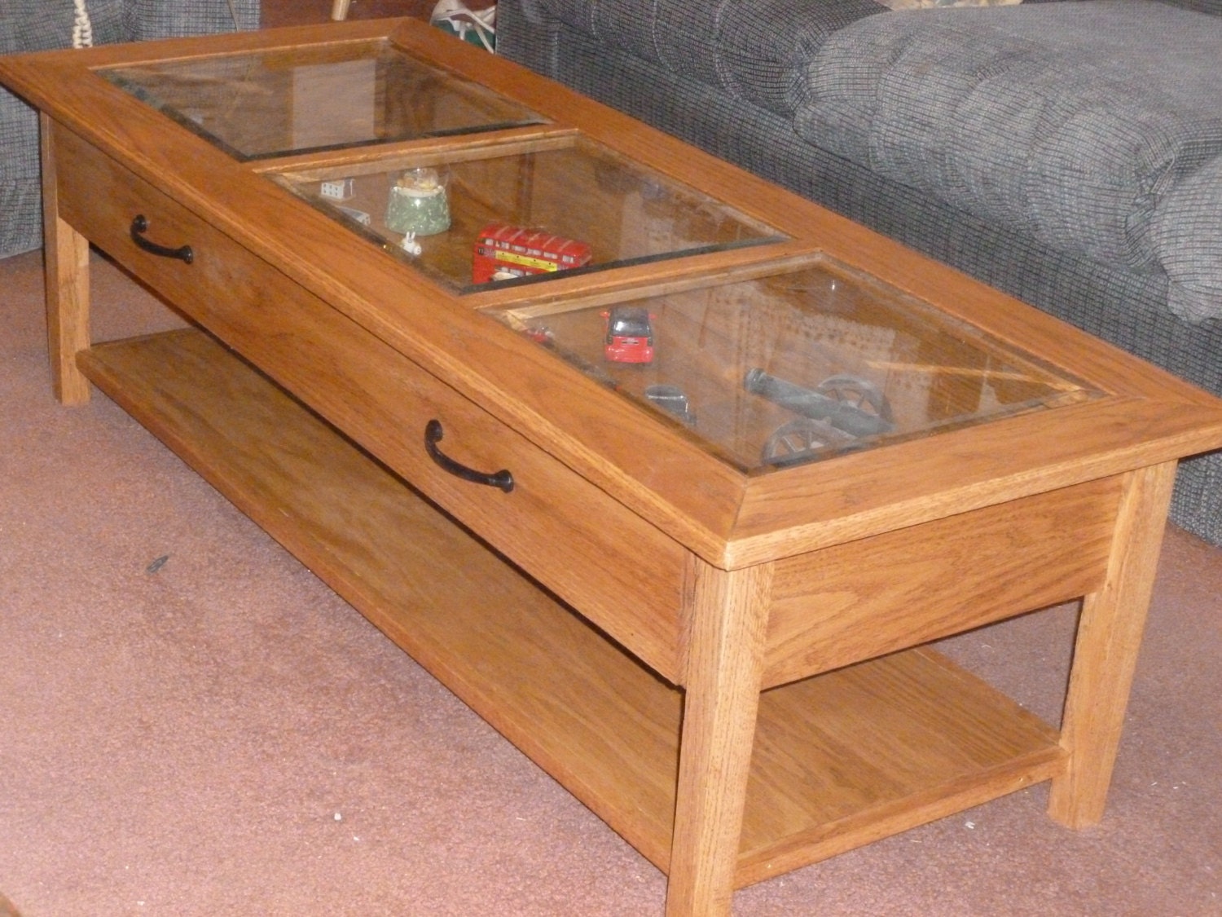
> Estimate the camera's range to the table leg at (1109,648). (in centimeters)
I'd estimate 211.5cm.
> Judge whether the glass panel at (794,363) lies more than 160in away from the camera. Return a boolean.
false
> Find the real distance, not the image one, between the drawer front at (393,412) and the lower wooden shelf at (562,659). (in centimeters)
About 27.8cm, straight-line.
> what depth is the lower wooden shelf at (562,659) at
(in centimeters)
It's 226.3cm away.
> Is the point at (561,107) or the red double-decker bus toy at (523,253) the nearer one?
The red double-decker bus toy at (523,253) is nearer the lens.
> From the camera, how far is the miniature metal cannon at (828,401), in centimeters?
Somewhere near 203.4cm.
